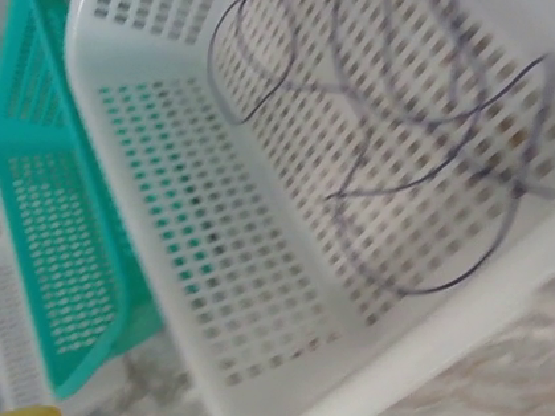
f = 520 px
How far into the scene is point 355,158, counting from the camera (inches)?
~12.6 inches
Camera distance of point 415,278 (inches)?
~11.5 inches
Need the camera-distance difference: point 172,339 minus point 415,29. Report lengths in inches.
~10.8 inches
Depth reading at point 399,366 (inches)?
~7.0 inches
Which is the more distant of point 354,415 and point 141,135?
point 141,135
